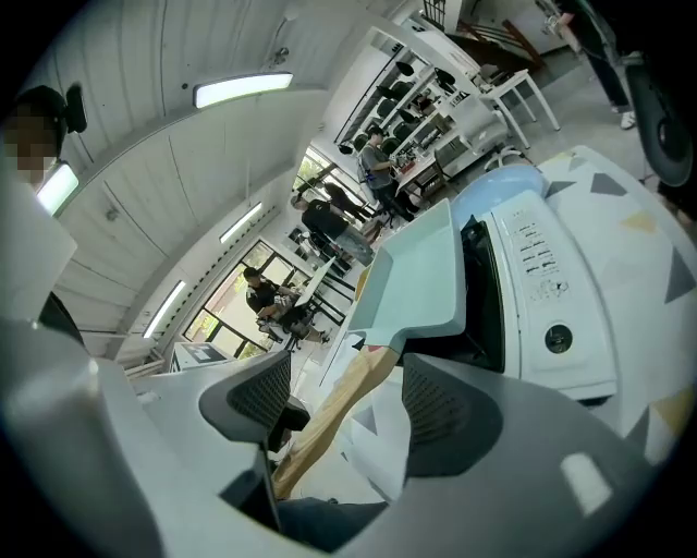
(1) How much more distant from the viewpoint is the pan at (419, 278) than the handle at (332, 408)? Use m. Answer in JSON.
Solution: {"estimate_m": 0.11}
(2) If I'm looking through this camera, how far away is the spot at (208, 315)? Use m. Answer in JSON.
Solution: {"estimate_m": 3.69}
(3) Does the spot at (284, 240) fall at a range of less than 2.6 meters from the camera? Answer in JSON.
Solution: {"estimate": false}
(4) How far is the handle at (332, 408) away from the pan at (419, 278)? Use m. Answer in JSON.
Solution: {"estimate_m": 0.19}
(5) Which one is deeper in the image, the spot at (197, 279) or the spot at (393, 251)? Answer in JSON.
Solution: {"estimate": "spot at (197, 279)"}
